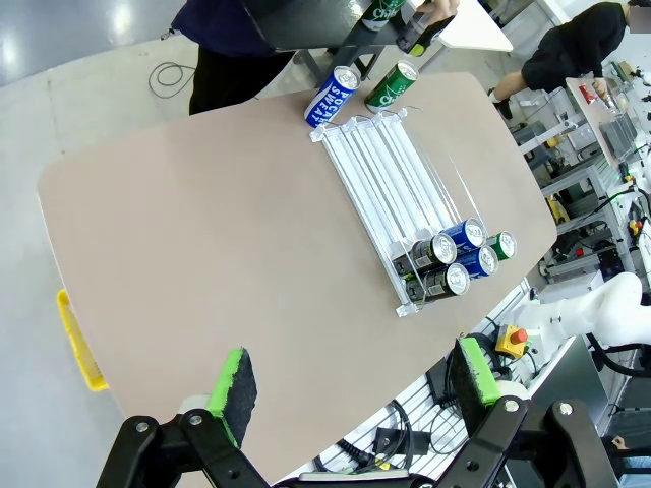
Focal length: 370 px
depth of the table at (x=204, y=255) = 0.53 m
depth offset pixel (x=247, y=146) relative to pixel (x=600, y=456) = 0.54 m
measured depth of pixel (x=201, y=245) = 0.54 m
pixel (x=392, y=390) distance to camera = 0.61 m
depth to pixel (x=247, y=136) = 0.62 m
